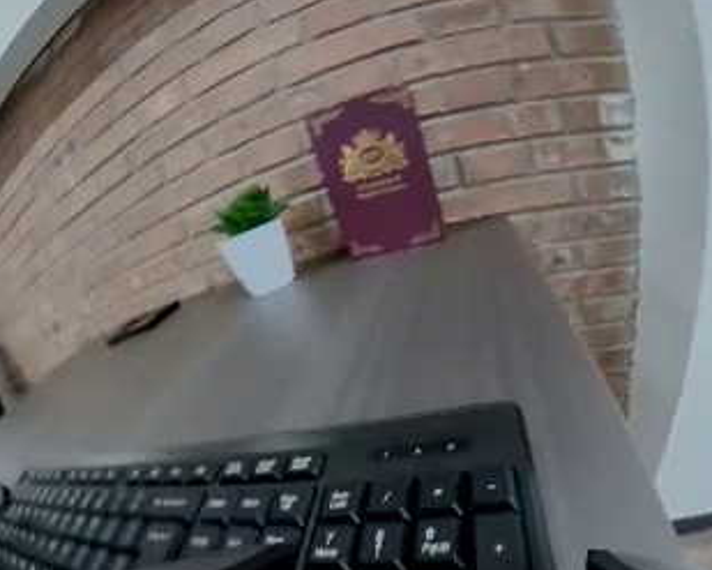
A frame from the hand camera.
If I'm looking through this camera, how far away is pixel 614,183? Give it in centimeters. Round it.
49 centimeters.

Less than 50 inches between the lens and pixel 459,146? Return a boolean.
True

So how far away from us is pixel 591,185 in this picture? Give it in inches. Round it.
20 inches.

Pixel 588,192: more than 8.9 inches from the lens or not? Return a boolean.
True

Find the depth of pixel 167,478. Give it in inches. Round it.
6 inches.

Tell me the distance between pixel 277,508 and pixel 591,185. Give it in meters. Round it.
0.62 meters.

